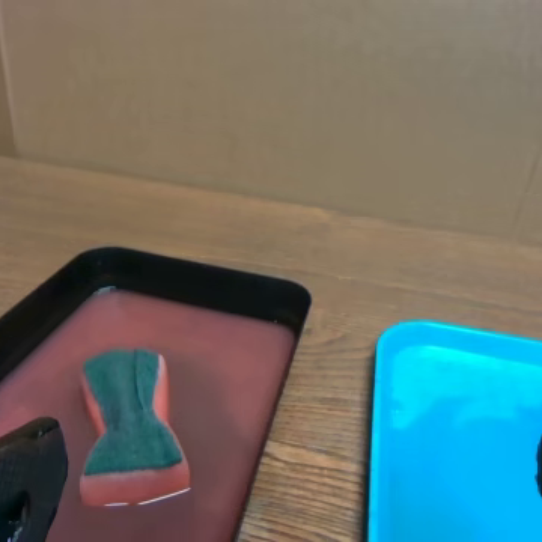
Query: How far forward is the tray near [478, 389], measured from the fingertips along where the gripper points?
Options: 136.4 cm | 21.3 cm | 73.4 cm | 39.5 cm
Result: 21.3 cm
Query: What lateral offset do the fingertips have to make up to be aligned with the tray near [478, 389]?
Options: 12.7 cm left | 12.7 cm right
Result: 12.7 cm right
Query: In the wrist camera's image, what's the vertical gap between the sponge and the gripper's pointing direction?
Options: 11.9 cm down | 11.9 cm up
Result: 11.9 cm down
Query: Looking down the gripper's axis, how far ahead of the tips is the sponge?
Options: 10.3 cm | 5.4 cm | 19.4 cm | 2.9 cm
Result: 10.3 cm
Query: To grab the sponge, do I steer left or right?
Options: left | right
Result: left
